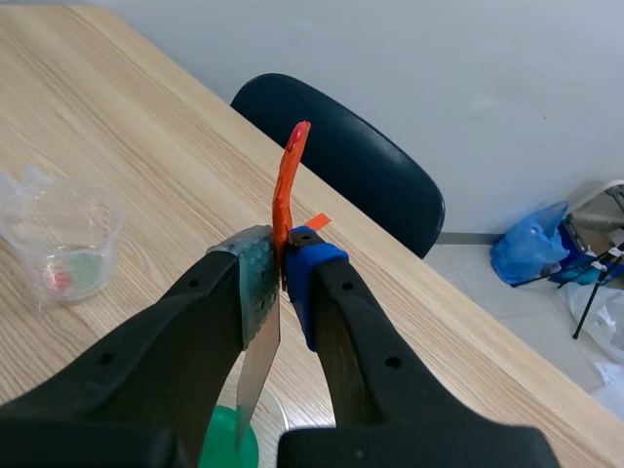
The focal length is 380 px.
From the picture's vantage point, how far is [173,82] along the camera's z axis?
670mm

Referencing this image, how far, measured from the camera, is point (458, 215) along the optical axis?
1.659 metres

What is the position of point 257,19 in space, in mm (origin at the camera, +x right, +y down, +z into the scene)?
(-134, -474, 849)

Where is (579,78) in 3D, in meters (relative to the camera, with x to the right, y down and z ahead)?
(0.841, -0.492, 1.209)

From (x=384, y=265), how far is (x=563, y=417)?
29.3cm

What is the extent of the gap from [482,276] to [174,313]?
1.918m

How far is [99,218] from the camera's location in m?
0.382

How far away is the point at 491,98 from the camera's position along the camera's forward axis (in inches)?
46.83

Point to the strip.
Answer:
[255,374]

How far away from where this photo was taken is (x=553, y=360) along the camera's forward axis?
161.1cm

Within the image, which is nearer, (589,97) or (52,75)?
(52,75)

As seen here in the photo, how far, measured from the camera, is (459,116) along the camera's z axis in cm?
121.6

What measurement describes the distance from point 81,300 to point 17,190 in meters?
0.115

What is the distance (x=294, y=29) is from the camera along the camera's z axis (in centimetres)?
88.6

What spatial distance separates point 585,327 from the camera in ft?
5.882

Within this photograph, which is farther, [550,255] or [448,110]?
[550,255]

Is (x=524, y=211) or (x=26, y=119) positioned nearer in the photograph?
(x=26, y=119)

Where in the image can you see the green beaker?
(226, 442)

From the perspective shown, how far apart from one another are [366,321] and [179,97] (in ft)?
2.189
